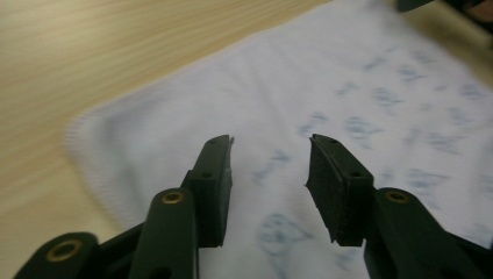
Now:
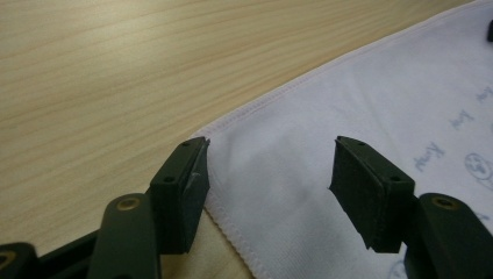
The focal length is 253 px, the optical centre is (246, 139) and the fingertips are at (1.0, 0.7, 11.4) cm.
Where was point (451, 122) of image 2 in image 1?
[337, 92]
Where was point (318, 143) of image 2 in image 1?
[205, 122]
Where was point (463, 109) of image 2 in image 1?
[349, 80]
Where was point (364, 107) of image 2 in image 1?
[253, 85]
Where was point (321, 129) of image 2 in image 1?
[208, 109]
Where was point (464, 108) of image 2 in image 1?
[350, 79]
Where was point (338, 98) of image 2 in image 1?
[226, 80]
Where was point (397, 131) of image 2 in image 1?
[286, 104]
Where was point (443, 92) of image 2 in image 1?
[335, 64]
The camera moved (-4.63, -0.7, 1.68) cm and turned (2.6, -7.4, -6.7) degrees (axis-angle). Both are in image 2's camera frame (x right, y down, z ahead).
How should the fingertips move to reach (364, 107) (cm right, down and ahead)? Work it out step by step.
Match in image 1: (253, 85)
Lens distortion: small
Without the rotation = (253, 85) rotated by (-2.6, 7.4, 6.7) degrees = (291, 99)
Shift in x = 291 - 364 = -73 px
Pixels from centre = 291 - 246 = 45 px
Depth = (focal length × move right - pixels from centre × move ahead) / shift = (253 × (-4.63) - 45 × 1.68) / (-73) = (-1171.39 - 75.6) / (-73) = -1246.99 / (-73) = 17.1 cm
Right of the camera = (x - centre x) × depth / focal length = (364 - 246) × 17.1 / 253 = 8.0 cm
Down from the camera = (y - centre y) × depth / focal length = (107 - 139) × 17.1 / 253 = -2.2 cm
From the fingertips = (right, down, depth) - fingertips = (8.0, -2.2, 17.1) - (1.0, 0.7, 11.4) = (7.0, -2.9, 5.7) cm
Between the fingers? no
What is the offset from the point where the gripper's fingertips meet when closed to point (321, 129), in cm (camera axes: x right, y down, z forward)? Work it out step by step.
Match in image 1: (208, 109)
Lens distortion: small
Without the rotation = (208, 109) rotated by (-2.6, 7.4, 6.7) degrees = (244, 119)
Shift in x = 244 - 321 = -77 px
Pixels from centre = 244 - 246 = -2 px
Depth = (focal length × move right - pixels from centre × move ahead) / shift = (253 × (-4.63) - (-2) × 1.68) / (-77) = (-1171.39 - (-3.36)) / (-77) = -1168.03 / (-77) = 15.2 cm
Right of the camera = (x - centre x) × depth / focal length = (321 - 246) × 15.2 / 253 = 4.5 cm
Down from the camera = (y - centre y) × depth / focal length = (129 - 139) × 15.2 / 253 = -0.6 cm
From the fingertips = (right, down, depth) - fingertips = (4.5, -0.6, 15.2) - (1.0, 0.7, 11.4) = (3.5, -1.3, 3.8) cm
Between the fingers? no
